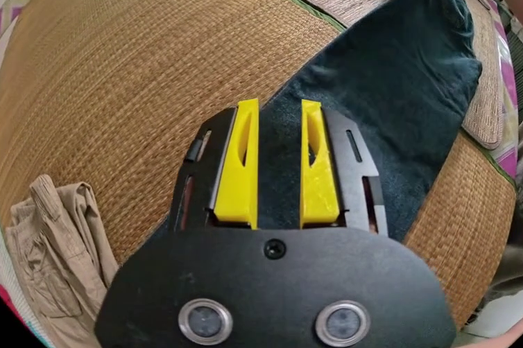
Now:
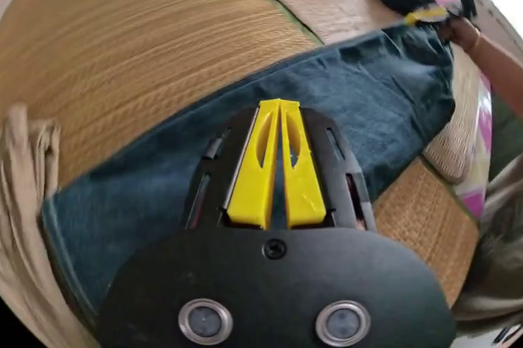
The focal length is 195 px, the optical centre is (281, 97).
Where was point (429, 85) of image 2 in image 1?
[454, 49]
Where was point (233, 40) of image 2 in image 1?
[246, 44]
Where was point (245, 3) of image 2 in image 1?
out of view
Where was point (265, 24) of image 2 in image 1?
[275, 16]
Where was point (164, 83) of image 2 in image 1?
[187, 113]
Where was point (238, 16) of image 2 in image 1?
[243, 14]
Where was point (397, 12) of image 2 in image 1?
out of view
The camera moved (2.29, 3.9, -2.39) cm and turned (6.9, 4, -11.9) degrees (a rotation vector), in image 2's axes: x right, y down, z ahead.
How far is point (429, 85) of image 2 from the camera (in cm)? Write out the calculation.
In image 1: (454, 49)
Lens distortion: too large to triangulate
Depth ≈ 36.5 cm
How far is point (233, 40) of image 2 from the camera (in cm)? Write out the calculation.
In image 1: (246, 44)
Lens distortion: small
Corrected for the turn = (246, 44) rotated by (-6.9, -4, 11.9) degrees = (242, 61)
Disparity in y = 61 - 40 = 21 px
Pixels from centre = 61 - 97 = -36 px
Depth = (focal length * move down - pixels from centre * move ahead) / disparity = (195 * 3.9 - (-36) * (-2.39)) / 21 = (760.5 - 86.04) / 21 = 674.46 / 21 = 32.1 cm
